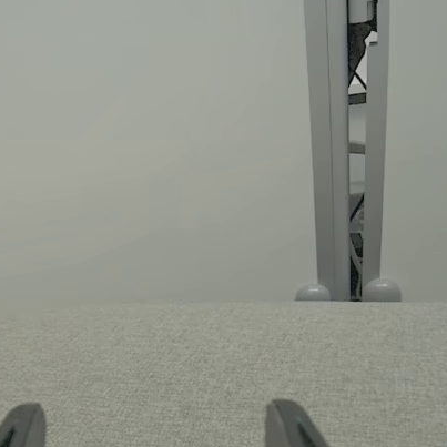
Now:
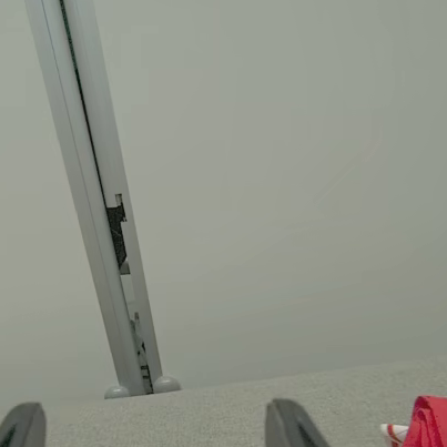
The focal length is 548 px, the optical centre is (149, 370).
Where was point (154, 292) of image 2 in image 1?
[394, 162]
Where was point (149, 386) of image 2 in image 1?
[356, 290]
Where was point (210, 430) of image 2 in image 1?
out of view
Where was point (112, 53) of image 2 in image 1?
out of view
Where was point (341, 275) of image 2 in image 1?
out of view
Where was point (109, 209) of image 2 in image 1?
[352, 32]
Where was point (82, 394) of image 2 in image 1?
[267, 293]
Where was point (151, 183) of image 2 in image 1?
out of view
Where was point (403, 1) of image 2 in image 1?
out of view
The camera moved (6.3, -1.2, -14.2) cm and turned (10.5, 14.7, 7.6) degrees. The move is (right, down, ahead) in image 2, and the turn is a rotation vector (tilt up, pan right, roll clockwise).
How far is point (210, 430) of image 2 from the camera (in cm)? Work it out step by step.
In image 1: out of view, so can't triangulate
Depth ~ 39.8 cm
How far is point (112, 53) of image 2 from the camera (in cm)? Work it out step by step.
In image 1: out of view, so can't triangulate
Depth ~ 60.8 cm
